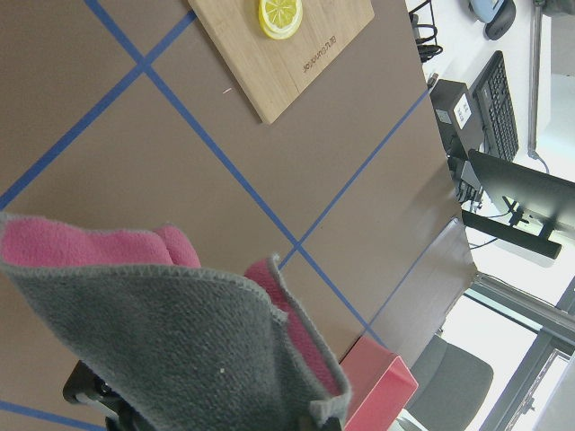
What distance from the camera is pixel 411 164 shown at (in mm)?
871

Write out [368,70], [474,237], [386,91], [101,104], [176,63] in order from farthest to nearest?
1. [474,237]
2. [386,91]
3. [368,70]
4. [176,63]
5. [101,104]

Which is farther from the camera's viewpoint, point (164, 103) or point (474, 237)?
point (474, 237)

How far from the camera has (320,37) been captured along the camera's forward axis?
22.54 inches

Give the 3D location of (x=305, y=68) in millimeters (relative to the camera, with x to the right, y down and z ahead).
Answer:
(25, -206, 577)

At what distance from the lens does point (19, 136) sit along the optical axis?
15.79 inches

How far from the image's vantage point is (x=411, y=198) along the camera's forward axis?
3.016 feet

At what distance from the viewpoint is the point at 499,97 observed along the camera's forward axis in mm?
1186

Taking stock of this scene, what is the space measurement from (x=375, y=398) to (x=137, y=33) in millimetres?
1041

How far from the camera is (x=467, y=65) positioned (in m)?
1.05

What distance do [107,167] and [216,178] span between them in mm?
146

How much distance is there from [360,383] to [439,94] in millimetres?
690

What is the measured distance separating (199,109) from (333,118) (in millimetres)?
242

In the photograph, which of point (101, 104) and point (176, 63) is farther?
point (176, 63)

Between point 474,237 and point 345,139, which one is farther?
point 474,237

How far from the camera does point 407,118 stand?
2.620 ft

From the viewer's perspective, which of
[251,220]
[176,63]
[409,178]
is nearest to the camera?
[176,63]

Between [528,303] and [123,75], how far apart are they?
4.244 feet

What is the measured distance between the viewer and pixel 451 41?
0.97 m

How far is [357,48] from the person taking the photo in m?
0.65

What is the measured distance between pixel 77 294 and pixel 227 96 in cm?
39.7

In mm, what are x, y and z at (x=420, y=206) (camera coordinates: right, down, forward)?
(303, -25, 960)

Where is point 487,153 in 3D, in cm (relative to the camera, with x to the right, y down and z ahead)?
(60.7, -19.8, 127.2)
